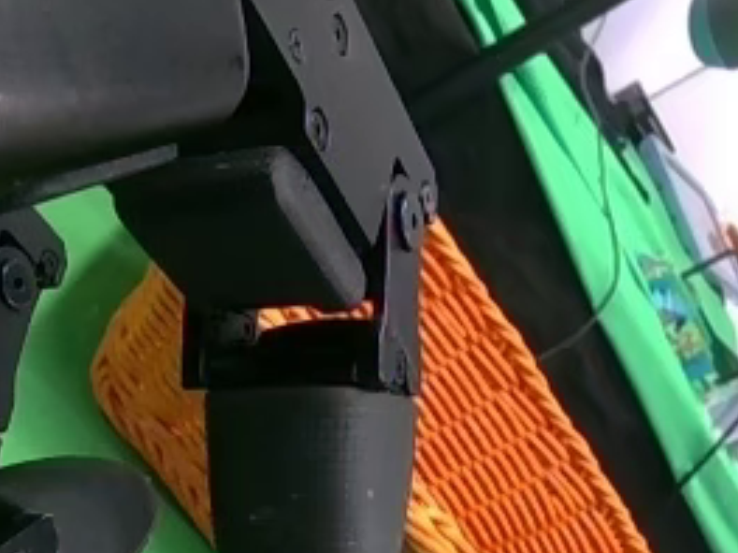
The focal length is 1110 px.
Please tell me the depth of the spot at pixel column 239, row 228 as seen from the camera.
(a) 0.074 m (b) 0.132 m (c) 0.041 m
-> b
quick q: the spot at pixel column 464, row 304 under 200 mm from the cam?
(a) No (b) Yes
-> a
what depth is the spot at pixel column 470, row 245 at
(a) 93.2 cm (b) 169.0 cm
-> a
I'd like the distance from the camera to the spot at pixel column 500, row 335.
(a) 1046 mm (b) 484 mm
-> b
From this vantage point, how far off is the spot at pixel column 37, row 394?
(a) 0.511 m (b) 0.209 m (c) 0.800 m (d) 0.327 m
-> d
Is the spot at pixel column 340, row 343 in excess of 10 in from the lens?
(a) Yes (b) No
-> b
